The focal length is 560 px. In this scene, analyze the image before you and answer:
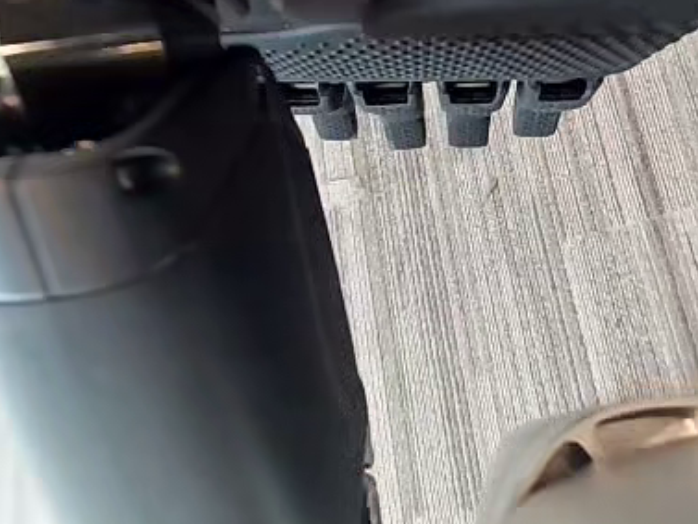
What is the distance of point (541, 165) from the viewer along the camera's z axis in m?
0.58

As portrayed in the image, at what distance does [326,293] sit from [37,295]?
0.03m

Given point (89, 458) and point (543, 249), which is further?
point (543, 249)

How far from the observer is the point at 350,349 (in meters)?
0.09

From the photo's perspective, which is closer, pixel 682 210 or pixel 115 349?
pixel 115 349

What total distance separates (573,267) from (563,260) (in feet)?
0.04

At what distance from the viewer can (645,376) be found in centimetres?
49.5

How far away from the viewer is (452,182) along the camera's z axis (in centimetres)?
63.6

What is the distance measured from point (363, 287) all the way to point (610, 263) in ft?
0.93

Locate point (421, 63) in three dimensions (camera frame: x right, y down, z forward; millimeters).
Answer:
(10, -28, 76)

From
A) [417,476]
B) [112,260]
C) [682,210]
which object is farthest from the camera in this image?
[417,476]

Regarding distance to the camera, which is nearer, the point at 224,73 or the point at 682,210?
the point at 224,73

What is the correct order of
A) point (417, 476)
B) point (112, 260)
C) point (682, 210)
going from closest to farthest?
point (112, 260) < point (682, 210) < point (417, 476)

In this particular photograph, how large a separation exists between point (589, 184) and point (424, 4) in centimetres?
56.3

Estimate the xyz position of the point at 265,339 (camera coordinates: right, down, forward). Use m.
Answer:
(-0.008, 0.007, 0.054)

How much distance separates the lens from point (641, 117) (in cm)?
53.6

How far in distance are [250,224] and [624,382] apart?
0.54 m

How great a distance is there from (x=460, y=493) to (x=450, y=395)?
0.10 m

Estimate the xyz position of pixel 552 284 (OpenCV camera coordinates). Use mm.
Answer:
(209, 23, 555)

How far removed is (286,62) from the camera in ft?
0.24

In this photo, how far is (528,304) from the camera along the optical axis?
56.7 cm

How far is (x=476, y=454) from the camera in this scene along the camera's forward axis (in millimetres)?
572

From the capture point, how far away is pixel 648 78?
53.3 centimetres
